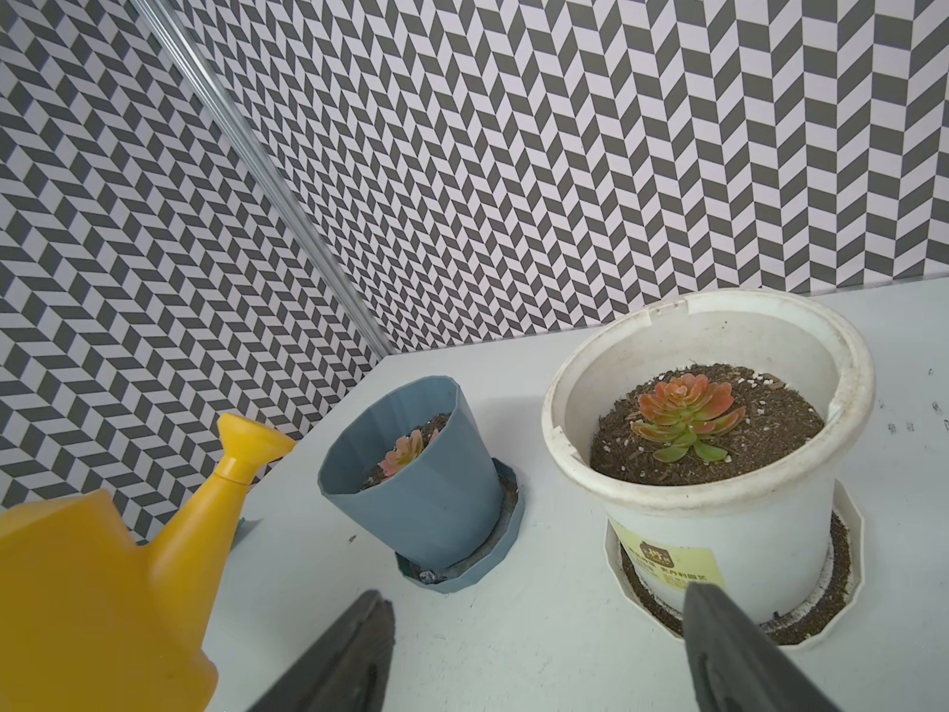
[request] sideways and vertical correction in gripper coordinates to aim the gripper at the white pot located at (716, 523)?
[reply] Aligning the claw with the white pot located at (716, 523) in the end effector's frame takes 3.5 inches right and 1.8 inches down.
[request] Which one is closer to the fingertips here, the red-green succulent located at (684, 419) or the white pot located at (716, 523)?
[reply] Looks like the white pot.
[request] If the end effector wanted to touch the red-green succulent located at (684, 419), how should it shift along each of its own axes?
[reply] The TCP reaches the red-green succulent located at (684, 419) after a tool-frame translation of 4.0 inches right, 1.7 inches down and 5.5 inches forward.
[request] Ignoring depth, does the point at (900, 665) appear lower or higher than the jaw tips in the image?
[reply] In the image, the point at (900, 665) appears lower than the jaw tips.
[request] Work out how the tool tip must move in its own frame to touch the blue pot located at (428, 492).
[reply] The hand-frame displacement from the fingertips to the blue pot located at (428, 492) is 2.5 inches left, 4.8 inches down and 6.5 inches forward.
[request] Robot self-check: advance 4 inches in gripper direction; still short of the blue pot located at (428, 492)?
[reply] yes
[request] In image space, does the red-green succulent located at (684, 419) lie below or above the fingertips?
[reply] The red-green succulent located at (684, 419) appears above the fingertips in the shot.
